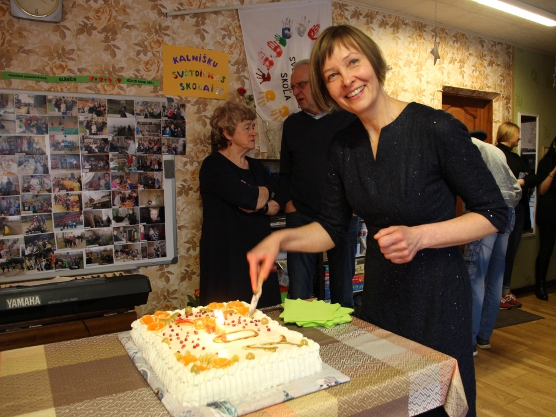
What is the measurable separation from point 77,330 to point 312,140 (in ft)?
4.70

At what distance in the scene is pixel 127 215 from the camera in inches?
104

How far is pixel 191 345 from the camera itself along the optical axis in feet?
3.38

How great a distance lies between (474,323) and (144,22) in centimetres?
274

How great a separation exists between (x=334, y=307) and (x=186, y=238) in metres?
1.64

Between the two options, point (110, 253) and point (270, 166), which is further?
point (270, 166)

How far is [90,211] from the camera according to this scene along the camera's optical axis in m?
2.55

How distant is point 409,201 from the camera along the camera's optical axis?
1.15m

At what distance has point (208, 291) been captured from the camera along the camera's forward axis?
99.5 inches

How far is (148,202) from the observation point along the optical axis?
2.69 metres

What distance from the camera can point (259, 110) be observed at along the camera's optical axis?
3.04 m

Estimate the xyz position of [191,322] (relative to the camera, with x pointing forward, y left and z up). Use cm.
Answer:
(121, 23, -30)

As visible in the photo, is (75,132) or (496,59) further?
(496,59)

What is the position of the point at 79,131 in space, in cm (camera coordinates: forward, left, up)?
(251, 106, 42)

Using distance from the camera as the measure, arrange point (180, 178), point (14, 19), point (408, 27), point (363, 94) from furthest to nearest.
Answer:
point (408, 27) → point (180, 178) → point (14, 19) → point (363, 94)

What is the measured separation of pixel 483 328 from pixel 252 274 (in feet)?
8.62

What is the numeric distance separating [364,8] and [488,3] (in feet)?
2.90

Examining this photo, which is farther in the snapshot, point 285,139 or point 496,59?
point 496,59

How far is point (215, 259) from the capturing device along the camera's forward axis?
2.51 meters

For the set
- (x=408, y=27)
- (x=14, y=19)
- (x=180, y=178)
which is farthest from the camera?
(x=408, y=27)

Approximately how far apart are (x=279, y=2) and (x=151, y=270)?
1.92 metres

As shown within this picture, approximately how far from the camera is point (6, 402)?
0.90 meters

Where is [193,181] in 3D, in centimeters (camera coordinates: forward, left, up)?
(282, 51, 16)
